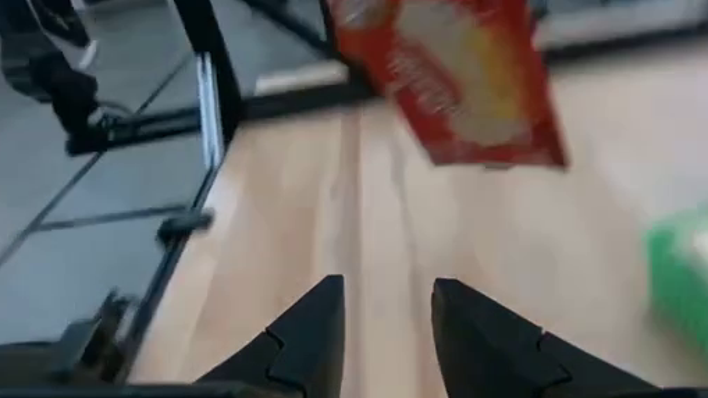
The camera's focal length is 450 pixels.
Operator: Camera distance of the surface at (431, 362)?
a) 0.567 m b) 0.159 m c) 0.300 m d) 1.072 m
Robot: c
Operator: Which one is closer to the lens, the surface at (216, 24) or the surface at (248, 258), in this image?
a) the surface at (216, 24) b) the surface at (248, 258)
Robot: b
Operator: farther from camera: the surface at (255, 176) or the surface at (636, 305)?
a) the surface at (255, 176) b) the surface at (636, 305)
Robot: a
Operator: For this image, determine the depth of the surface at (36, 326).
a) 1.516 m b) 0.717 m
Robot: a
